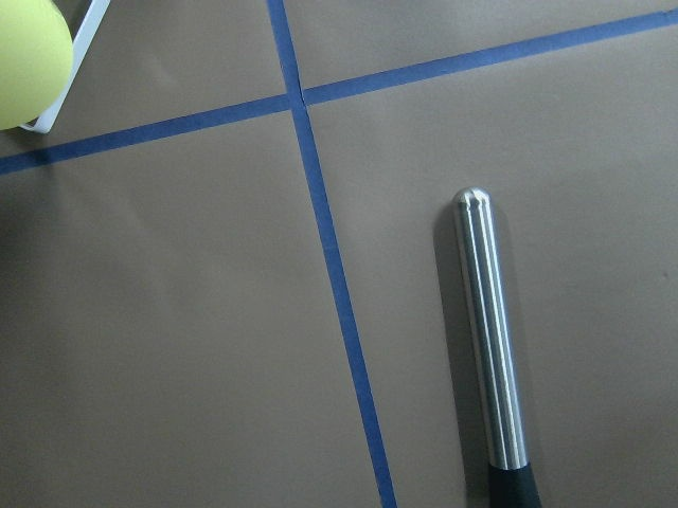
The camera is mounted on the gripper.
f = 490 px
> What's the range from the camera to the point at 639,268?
Approx. 318 mm.
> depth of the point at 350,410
Approx. 322 mm.
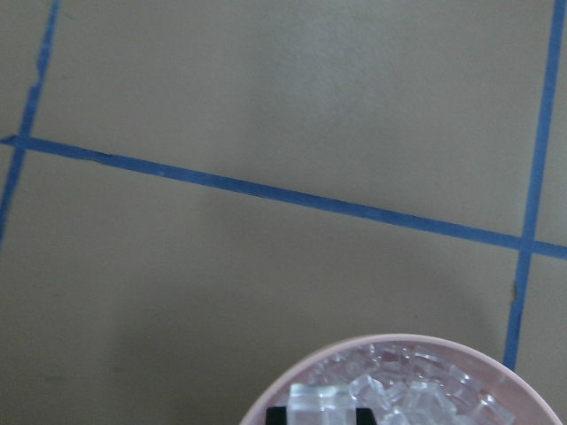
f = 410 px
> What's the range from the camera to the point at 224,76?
Approx. 331 mm.
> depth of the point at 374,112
Approx. 328 mm.
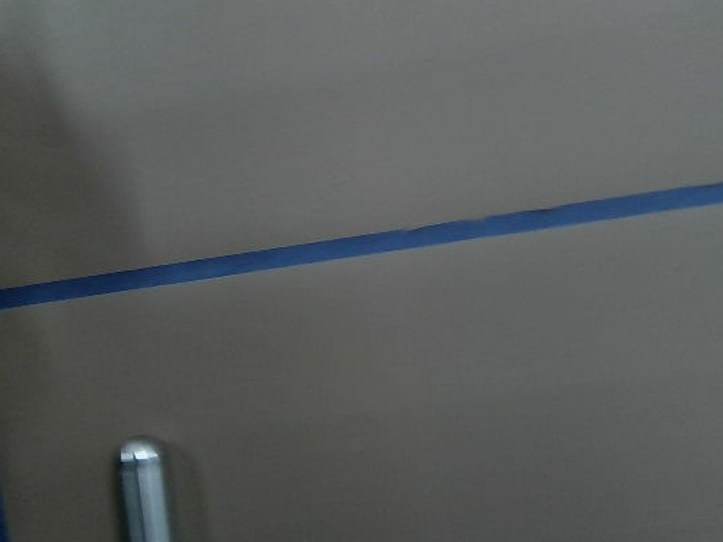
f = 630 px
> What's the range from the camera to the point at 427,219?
Approx. 302 mm.
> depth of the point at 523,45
Approx. 296 mm.
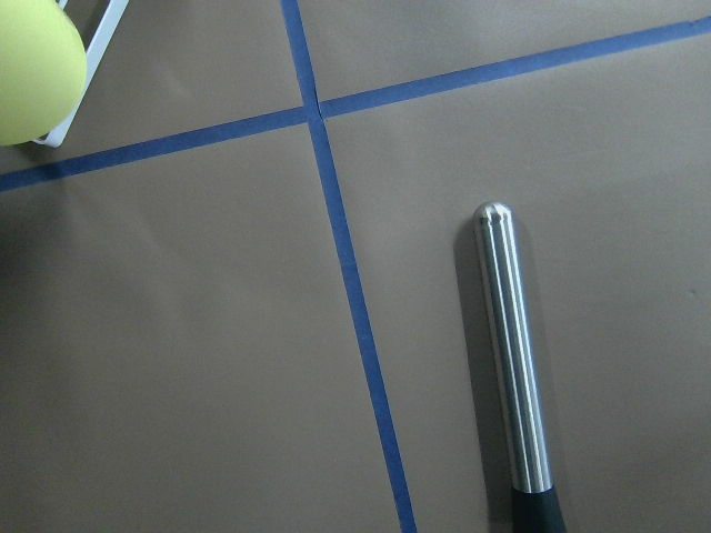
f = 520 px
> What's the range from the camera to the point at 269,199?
Approx. 314 mm.
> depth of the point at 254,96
Approx. 309 mm.
